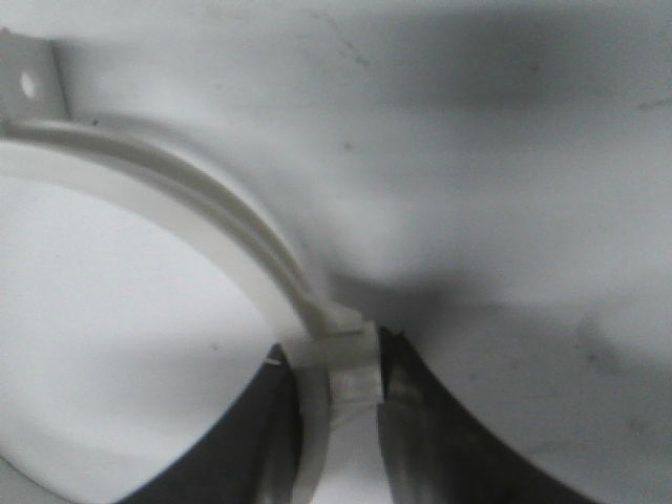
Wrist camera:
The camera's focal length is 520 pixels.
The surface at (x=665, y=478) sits 126 millimeters from the camera.
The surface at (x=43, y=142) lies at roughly 89 millimeters from the camera.
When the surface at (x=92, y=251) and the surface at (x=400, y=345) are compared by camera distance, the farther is the surface at (x=92, y=251).
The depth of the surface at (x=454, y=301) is 123 millimeters.
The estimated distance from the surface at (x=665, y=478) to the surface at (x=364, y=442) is 73 millimeters.
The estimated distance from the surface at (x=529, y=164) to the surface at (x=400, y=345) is 49 millimeters.
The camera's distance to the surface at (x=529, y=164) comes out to 114 millimeters.
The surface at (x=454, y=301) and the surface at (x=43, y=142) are 91 millimeters apart.
